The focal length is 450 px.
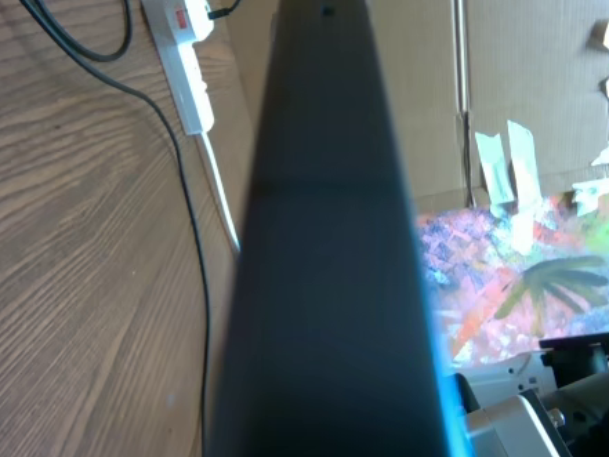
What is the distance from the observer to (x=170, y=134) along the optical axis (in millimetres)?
474

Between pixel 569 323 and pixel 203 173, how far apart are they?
42.34 inches

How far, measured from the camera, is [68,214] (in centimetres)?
30.0

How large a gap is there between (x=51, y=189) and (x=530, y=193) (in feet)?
3.205

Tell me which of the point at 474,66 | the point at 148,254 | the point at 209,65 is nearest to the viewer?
the point at 148,254

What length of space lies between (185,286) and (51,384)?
213mm

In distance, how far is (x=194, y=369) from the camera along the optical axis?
1.500 feet

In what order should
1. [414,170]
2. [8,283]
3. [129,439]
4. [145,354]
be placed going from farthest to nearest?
[414,170], [145,354], [8,283], [129,439]

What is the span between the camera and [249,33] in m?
0.866

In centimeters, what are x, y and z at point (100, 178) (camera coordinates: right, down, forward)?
(-15.5, -3.8, 34.5)

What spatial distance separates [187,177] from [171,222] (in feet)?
0.253

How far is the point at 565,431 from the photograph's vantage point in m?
0.209

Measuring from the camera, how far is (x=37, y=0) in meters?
0.298

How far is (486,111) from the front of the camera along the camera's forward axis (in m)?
0.913

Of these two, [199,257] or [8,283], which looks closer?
[8,283]

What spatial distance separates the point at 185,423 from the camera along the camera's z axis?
8.4cm

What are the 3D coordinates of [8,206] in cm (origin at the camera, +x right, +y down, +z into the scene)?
(-16.2, -1.2, 25.0)

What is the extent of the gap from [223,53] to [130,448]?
2.651 feet

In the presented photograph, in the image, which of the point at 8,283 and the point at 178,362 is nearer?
the point at 8,283

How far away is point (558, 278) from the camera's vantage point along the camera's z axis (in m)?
1.106

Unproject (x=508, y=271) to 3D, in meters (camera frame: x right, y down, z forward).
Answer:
(0.511, 0.107, 1.101)

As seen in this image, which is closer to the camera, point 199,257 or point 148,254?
point 148,254

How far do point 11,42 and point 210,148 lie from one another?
321 millimetres
